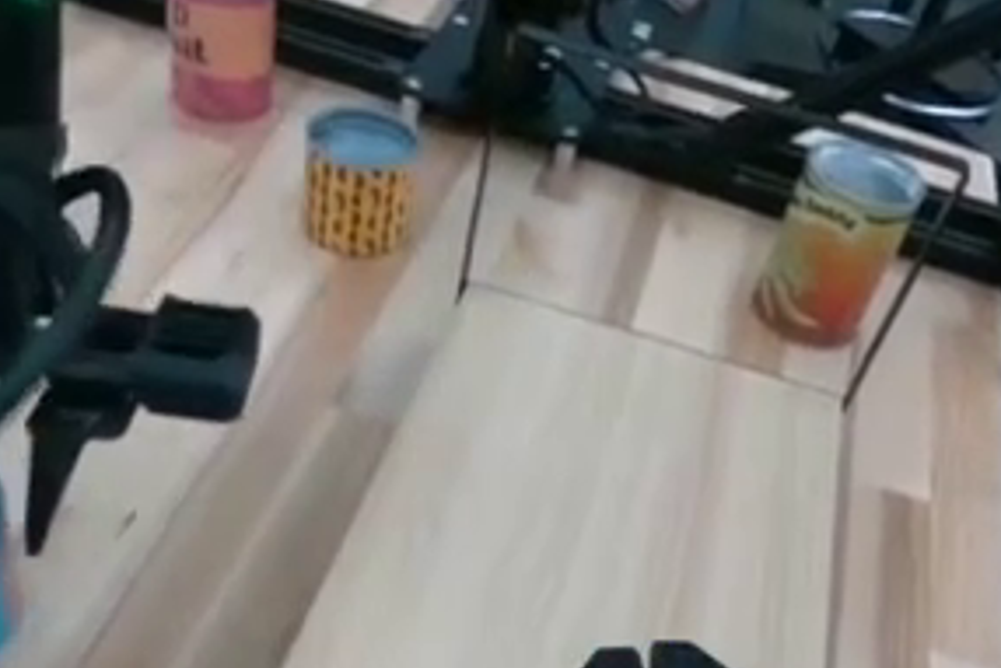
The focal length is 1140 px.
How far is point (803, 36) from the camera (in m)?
2.838
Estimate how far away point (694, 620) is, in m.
0.461
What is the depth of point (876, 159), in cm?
63.0
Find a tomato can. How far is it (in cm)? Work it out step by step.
Position in the image: (859, 190)
Opposite edges: (788, 332), (878, 151)
Size in the image = sqrt((878 - 788)^2 + (332 - 151)^2) = 202 px
True size ≈ 11.1 cm
Depth = focal length * true size / size in the image = 1140 * 11.1 / 202 = 62.6 cm
